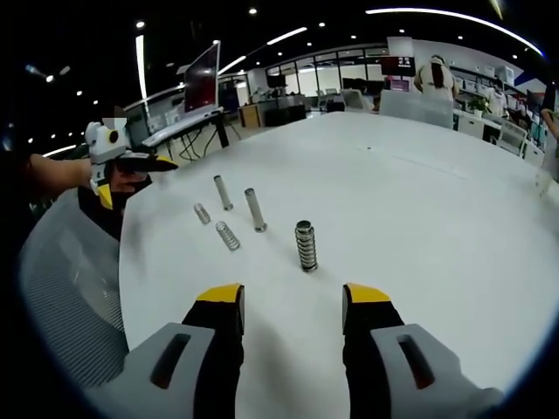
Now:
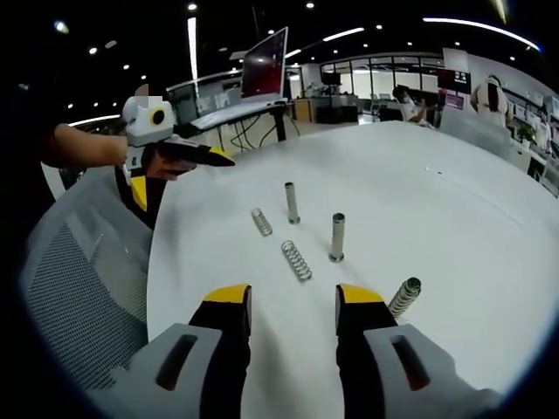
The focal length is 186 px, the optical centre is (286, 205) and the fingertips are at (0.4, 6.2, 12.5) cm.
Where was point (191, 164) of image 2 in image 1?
[144, 174]
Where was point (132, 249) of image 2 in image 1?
[103, 261]
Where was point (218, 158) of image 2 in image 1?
[165, 164]
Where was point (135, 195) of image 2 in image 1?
[103, 200]
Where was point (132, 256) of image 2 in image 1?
[103, 267]
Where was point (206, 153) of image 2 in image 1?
[154, 161]
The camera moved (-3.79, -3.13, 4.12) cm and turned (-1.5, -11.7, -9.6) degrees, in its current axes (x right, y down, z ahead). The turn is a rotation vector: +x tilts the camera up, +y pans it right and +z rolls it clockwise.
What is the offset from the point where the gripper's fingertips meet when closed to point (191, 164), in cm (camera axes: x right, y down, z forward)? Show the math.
Match in image 1: (144, 174)
Lens distortion: too large to triangulate
Estimated depth ~ 27.8 cm
Right of the camera ~ -16.1 cm
Down from the camera ~ -6.9 cm
From the fingertips = (right, down, depth) - fingertips = (-16.1, -6.9, 27.8) - (0.4, 6.2, 12.5) = (-16.5, -13.1, 15.3) cm
Would the fingertips close on that exact spot? no
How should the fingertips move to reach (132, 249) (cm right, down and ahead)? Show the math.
Match in image 1: (103, 261)
Lens distortion: too large to triangulate
Estimated depth ~ 21.3 cm
Right of the camera ~ -24.7 cm
Down from the camera ~ 7.0 cm
From the fingertips = (right, down, depth) - fingertips = (-24.7, 7.0, 21.3) - (0.4, 6.2, 12.5) = (-25.1, 0.8, 8.8) cm
Would the fingertips close on that exact spot? no
